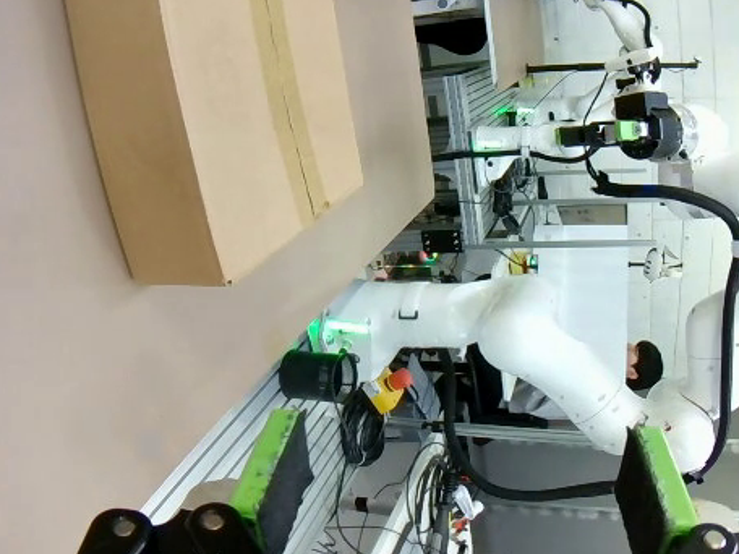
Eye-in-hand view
Behind the surface at (277, 261), at a greater camera distance, sits the surface at (590, 21), by two hundred twenty-five centimetres.
The camera is separated from the surface at (615, 342) by one hundred ninety-five centimetres.
The range from the camera to the surface at (589, 473) is three hundred twenty-four centimetres.
